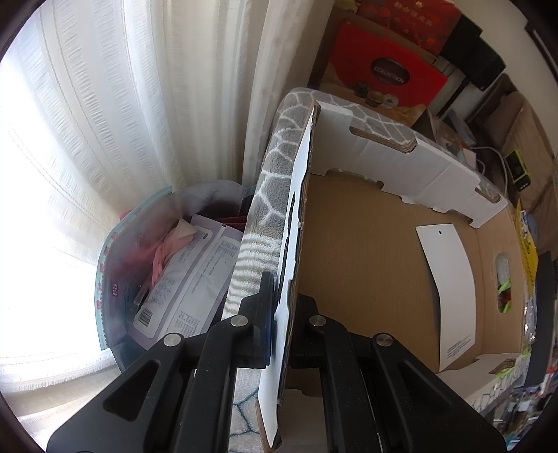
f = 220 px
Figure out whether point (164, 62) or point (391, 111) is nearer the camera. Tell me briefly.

Point (164, 62), by the look of it.

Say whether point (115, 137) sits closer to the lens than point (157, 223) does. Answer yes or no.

yes

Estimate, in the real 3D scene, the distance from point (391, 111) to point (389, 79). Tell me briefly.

Best guess: 0.116 m.

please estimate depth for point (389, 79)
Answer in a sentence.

I'd say 0.424 m.

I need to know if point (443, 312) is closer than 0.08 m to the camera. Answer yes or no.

no

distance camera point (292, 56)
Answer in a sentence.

It's roughly 0.199 m from the lens.

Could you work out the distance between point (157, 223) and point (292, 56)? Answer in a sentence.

It comes to 0.361 m.

